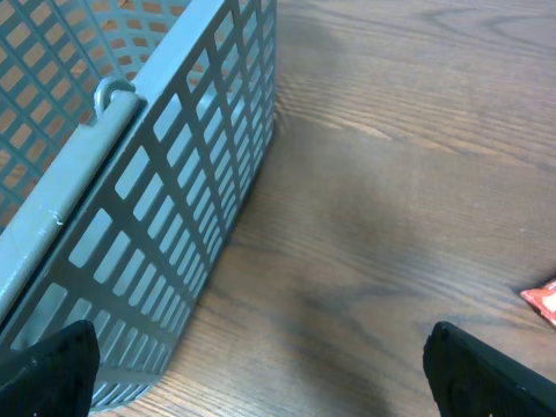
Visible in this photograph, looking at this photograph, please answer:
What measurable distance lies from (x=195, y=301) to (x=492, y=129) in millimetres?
398

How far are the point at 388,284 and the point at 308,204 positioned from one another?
0.12m

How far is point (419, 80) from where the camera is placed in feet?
1.68

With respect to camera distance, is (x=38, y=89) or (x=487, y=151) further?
(x=487, y=151)

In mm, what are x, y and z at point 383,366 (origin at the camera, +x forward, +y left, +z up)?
(341, -95, -142)

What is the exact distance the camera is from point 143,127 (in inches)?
5.74

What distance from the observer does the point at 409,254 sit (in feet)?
1.28

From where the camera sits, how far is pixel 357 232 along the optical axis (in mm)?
406

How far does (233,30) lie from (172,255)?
0.15m

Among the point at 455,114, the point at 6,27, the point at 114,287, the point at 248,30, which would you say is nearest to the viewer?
the point at 114,287

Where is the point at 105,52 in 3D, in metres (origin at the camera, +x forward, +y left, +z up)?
(0.445, 0.209, 0.190)

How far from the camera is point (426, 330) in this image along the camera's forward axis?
353mm

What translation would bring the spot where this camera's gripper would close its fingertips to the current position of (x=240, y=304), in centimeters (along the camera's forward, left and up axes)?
(28.2, 3.2, -6.2)

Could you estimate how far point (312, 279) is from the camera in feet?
1.26

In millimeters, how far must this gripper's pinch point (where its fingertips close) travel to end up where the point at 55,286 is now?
86

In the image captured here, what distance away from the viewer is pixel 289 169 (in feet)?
1.49

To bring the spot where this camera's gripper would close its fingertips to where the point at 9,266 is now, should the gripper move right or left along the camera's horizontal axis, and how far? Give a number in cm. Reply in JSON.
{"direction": "left", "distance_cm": 7.3}

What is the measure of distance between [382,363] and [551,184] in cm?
27.2

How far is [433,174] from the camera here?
436 mm

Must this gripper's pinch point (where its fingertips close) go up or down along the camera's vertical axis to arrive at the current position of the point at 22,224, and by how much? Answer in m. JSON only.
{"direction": "up", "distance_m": 0.029}

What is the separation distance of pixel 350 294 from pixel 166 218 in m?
0.22

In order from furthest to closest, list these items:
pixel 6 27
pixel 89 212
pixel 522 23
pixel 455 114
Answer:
pixel 522 23 > pixel 455 114 > pixel 6 27 > pixel 89 212

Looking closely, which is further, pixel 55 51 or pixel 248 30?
pixel 55 51

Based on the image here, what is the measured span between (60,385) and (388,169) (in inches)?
16.26

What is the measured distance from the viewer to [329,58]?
54.8 centimetres

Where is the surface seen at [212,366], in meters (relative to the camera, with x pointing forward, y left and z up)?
(0.349, 0.062, -0.148)
